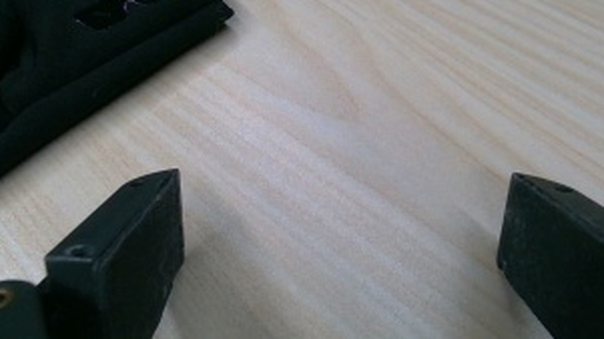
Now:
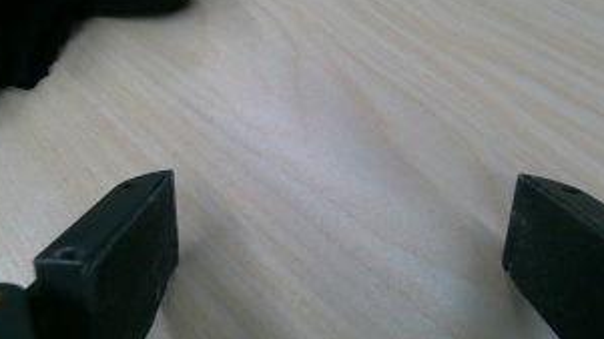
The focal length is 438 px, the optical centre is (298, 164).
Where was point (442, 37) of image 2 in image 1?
out of view
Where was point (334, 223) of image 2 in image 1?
[236, 86]
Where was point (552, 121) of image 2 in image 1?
[428, 10]
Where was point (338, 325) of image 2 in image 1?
[233, 156]
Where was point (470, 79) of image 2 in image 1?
out of view
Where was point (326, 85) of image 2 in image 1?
out of view
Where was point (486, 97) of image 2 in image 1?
out of view
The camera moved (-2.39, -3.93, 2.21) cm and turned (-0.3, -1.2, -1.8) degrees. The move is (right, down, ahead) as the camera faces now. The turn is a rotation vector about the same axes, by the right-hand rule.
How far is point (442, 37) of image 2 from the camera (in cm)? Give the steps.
In image 1: out of view, so can't triangulate
Estimated depth ≈ 14.0 cm
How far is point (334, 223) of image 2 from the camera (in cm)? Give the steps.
In image 1: (236, 86)
Lens distortion: small
Without the rotation = (236, 86) rotated by (0.3, 1.2, 1.8) degrees = (248, 82)
Shift in y = 82 − 223 = -141 px
Pixels from centre = 82 − 164 = -82 px
Depth = (focal length × move down − pixels from centre × move ahead) / shift = (438 × (-3.93) − (-82) × 2.21) / (-141) = (-1721.34 − (-181.22)) / (-141) = -1540.12 / (-141) = 10.9 cm
